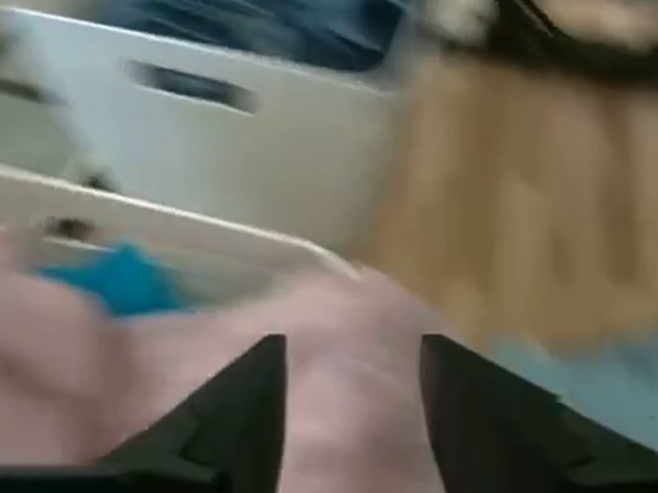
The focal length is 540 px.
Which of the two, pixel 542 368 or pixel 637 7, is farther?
pixel 637 7

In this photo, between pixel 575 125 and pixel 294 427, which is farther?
pixel 575 125

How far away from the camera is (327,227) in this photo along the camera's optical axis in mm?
488

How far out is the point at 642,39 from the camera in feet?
2.37

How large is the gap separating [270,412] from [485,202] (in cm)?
52.9

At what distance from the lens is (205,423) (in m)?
0.07

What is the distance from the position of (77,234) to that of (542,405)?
280mm

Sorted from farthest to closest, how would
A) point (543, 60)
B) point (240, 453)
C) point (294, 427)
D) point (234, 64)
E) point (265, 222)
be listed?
point (543, 60)
point (265, 222)
point (234, 64)
point (294, 427)
point (240, 453)

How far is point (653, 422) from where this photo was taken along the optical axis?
448mm

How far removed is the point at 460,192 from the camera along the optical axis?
0.58 m

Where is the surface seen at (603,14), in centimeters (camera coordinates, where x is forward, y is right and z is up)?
(75.1, 37.2, 31.5)

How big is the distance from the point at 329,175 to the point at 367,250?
0.470ft

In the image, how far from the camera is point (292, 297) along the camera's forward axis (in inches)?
10.98

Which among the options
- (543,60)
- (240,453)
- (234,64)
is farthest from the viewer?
(543,60)

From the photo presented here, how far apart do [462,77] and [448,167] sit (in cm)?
15.5

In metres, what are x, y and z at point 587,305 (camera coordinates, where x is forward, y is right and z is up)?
(0.511, 0.242, -0.056)

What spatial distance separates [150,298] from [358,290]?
4.60 inches

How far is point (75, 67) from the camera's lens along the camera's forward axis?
15.70 inches

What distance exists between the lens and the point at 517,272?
528mm

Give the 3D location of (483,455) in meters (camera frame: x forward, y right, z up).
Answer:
(0.077, 0.022, -0.030)

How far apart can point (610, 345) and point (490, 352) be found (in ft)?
0.36

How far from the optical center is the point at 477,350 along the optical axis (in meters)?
0.48
